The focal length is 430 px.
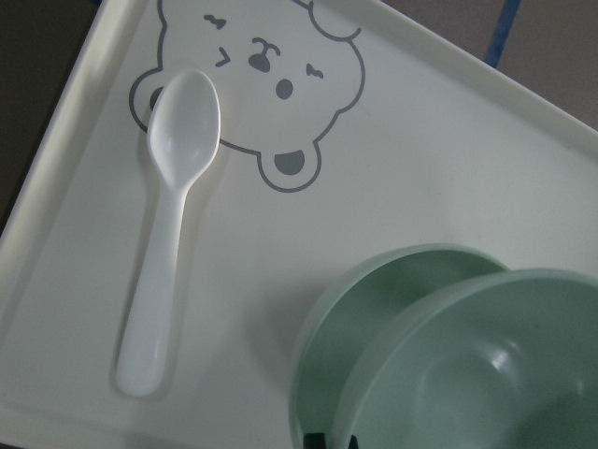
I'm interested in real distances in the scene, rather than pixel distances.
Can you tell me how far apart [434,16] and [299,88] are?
0.09 m

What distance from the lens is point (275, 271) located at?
9.13 inches

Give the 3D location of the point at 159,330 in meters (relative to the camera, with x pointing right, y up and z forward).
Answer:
(-0.069, -0.051, 0.213)

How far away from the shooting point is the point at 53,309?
0.673 ft

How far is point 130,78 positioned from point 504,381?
226mm

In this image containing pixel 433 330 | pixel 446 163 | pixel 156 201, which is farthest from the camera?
pixel 446 163

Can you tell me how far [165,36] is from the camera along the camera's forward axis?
0.21 metres

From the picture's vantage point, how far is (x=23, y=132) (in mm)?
198

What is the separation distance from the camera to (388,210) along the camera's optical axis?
9.70 inches

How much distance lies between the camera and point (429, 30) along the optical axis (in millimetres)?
248

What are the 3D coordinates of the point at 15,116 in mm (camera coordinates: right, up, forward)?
(-129, 50, 197)

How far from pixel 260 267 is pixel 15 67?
0.15 metres

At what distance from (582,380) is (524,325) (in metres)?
0.04

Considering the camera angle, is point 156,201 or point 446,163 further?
point 446,163

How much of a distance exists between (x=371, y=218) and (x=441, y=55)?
0.10 metres

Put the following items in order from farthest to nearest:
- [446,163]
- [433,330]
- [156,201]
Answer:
[446,163], [156,201], [433,330]

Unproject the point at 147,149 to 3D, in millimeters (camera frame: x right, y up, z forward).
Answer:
(-74, 38, 212)

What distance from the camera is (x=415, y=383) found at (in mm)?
197

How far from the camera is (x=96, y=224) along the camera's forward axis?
20.8 centimetres

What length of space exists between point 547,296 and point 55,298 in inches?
8.72

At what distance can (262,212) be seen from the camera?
8.99 inches

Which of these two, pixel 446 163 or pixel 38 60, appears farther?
pixel 446 163

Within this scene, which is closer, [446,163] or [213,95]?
[213,95]
